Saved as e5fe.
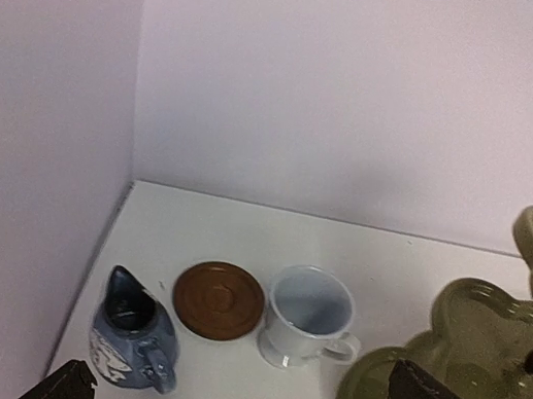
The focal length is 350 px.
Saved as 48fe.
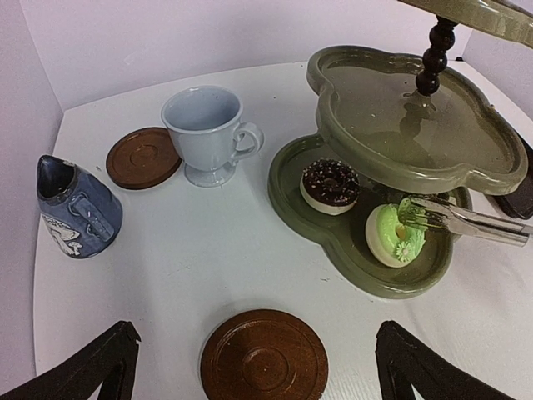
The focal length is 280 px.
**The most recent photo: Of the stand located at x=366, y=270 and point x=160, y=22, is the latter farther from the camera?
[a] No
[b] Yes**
b

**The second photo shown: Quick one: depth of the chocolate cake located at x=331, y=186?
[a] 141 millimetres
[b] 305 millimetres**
b

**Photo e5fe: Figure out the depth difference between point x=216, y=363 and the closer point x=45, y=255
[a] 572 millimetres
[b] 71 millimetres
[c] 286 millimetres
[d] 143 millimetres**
b

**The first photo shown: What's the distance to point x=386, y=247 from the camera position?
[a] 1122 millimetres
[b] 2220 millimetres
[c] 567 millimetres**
c

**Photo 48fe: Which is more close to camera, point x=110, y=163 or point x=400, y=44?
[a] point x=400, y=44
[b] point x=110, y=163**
b

